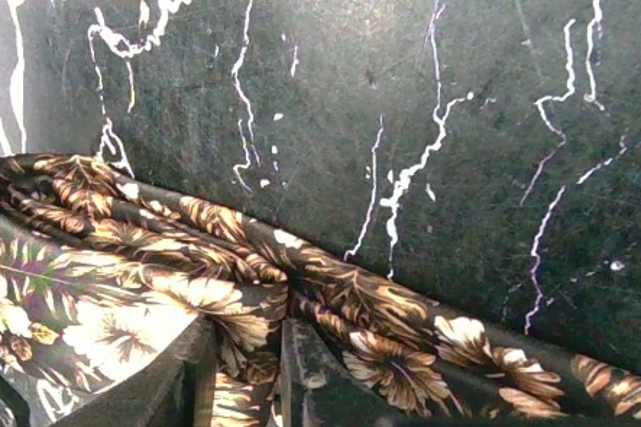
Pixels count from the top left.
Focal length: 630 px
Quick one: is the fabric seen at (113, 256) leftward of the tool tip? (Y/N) Y.
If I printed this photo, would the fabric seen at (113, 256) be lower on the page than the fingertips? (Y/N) N.
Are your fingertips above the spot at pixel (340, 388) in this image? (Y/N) Y.
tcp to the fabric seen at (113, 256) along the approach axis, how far 1 centimetre.
